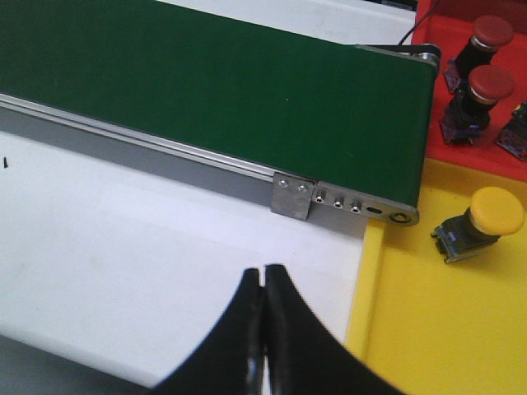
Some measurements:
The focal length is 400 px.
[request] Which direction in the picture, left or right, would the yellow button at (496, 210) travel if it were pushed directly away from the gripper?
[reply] right
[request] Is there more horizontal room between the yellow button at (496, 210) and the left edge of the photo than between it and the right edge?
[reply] yes
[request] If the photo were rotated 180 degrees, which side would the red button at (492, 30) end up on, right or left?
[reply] left
